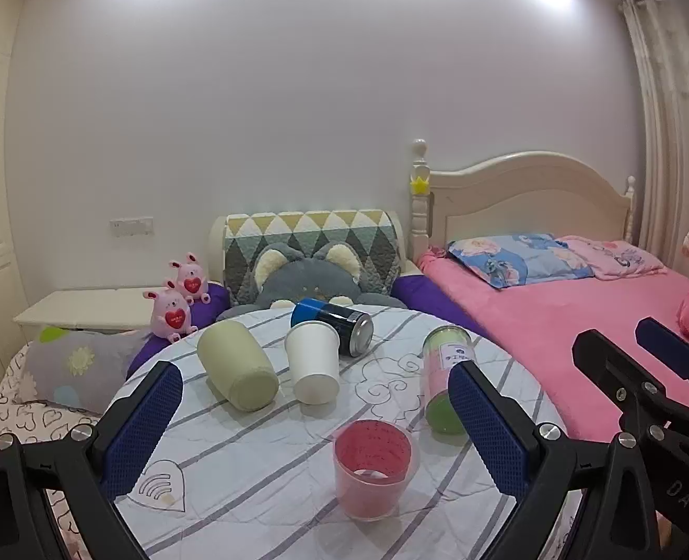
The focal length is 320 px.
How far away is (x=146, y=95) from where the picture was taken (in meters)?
1.034

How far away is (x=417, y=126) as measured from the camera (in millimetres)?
1248

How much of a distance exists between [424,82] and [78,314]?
1819mm

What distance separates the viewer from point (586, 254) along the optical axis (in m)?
1.261

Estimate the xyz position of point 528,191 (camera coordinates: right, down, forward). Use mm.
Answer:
(928, -425, 1380)

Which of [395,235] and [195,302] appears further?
[395,235]

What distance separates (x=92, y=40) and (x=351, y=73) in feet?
4.294

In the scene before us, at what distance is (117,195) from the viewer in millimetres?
1160

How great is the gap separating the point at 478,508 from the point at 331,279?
34.67 inches

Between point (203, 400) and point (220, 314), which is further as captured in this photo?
point (220, 314)

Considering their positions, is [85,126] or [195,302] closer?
[195,302]

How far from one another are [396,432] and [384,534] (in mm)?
89

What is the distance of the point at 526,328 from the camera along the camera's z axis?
79.2 cm

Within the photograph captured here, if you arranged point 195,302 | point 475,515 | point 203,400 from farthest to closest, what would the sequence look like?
point 195,302, point 203,400, point 475,515

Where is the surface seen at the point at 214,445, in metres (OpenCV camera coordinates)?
(-0.128, 0.171, 0.279)

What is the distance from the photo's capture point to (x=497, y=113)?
126.6 centimetres

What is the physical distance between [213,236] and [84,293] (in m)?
0.844

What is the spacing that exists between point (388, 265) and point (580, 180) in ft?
4.200

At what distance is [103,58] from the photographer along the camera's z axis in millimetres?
914

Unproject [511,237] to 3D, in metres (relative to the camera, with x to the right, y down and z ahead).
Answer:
(0.792, -0.190, 1.366)

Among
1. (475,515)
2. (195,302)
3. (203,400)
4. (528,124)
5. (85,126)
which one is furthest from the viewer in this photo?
(528,124)

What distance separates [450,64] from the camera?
45.96 inches

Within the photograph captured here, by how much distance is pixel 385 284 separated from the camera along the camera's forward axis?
46.60 inches
